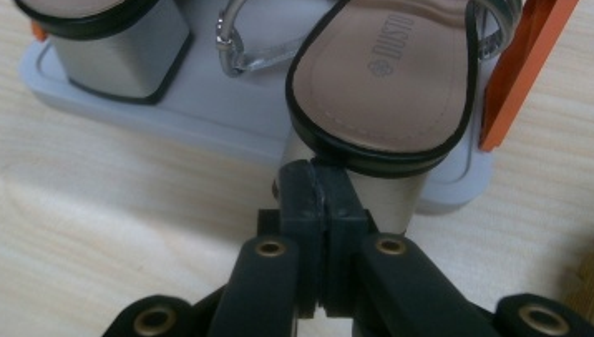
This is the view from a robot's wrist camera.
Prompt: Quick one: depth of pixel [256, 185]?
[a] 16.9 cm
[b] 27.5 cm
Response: [a] 16.9 cm

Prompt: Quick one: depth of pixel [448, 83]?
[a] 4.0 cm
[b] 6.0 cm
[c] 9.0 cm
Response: [c] 9.0 cm

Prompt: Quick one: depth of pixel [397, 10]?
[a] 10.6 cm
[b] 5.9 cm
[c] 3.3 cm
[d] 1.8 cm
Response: [a] 10.6 cm

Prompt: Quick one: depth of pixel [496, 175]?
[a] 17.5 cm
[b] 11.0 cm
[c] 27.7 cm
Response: [a] 17.5 cm

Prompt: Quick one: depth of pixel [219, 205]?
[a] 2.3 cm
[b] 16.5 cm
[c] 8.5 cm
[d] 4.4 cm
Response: [b] 16.5 cm

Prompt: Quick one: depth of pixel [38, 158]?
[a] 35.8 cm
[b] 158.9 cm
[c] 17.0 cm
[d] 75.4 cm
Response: [c] 17.0 cm

